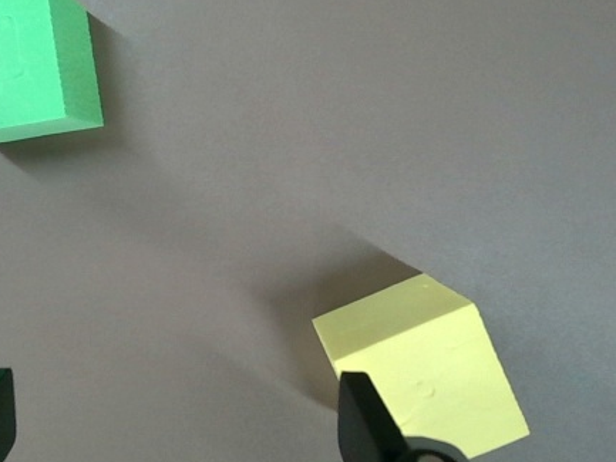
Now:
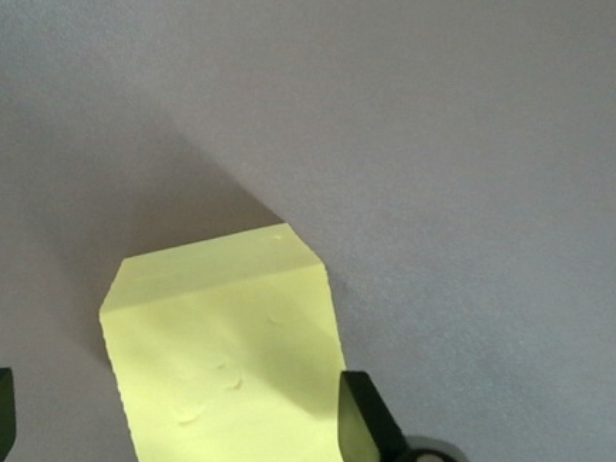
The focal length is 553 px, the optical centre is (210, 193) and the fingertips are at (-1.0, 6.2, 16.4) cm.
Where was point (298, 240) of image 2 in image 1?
[443, 287]
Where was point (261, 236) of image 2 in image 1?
[413, 287]
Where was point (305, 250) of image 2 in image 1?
[454, 295]
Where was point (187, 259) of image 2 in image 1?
[366, 312]
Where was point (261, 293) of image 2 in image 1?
[436, 330]
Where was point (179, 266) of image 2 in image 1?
[365, 319]
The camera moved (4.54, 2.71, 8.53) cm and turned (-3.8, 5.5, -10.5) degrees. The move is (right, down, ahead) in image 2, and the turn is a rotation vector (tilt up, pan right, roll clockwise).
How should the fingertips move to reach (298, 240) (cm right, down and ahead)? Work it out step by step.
Match in image 1: (443, 287)
Lens distortion: small
With the camera's turn undone = (443, 287) rotated by (3.8, -5.5, 10.5) degrees = (364, 282)
Parallax in x = 364 − 298 = 66 px
Pixels from centre = 364 − 210 = 154 px
Depth = (focal length × move right − pixels from centre × move ahead) ÷ parallax = (553 × 4.54 − 154 × 8.53) ÷ 66 = (2510.62 − 1313.62) ÷ 66 = 1197 ÷ 66 = 18.1 cm
Right of the camera = (x − centre x) × depth ÷ focal length = (298 − 210) × 18.1 ÷ 553 = 2.9 cm
Down from the camera = (y − centre y) × depth ÷ focal length = (240 − 193) × 18.1 ÷ 553 = 1.5 cm
From the fingertips = (right, down, depth) − fingertips = (2.9, 1.5, 18.1) − (-1.0, 6.2, 16.4) = (3.9, -4.7, 1.7) cm
Between the fingers? no
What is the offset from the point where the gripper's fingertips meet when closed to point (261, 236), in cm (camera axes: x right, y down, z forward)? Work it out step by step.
Match in image 1: (413, 287)
Lens distortion: small
With the camera's turn undone = (413, 287) rotated by (3.8, -5.5, 10.5) degrees = (337, 277)
Parallax in x = 337 − 261 = 76 px
Pixels from centre = 337 − 210 = 127 px
Depth = (focal length × move right − pixels from centre × move ahead) ÷ parallax = (553 × 4.54 − 127 × 8.53) ÷ 76 = (2510.62 − 1083.31) ÷ 76 = 1427.31 ÷ 76 = 18.8 cm
Right of the camera = (x − centre x) × depth ÷ focal length = (261 − 210) × 18.8 ÷ 553 = 1.7 cm
Down from the camera = (y − centre y) × depth ÷ focal length = (236 − 193) × 18.8 ÷ 553 = 1.5 cm
From the fingertips = (right, down, depth) − fingertips = (1.7, 1.5, 18.8) − (-1.0, 6.2, 16.4) = (2.7, -4.7, 2.4) cm
Between the fingers? no
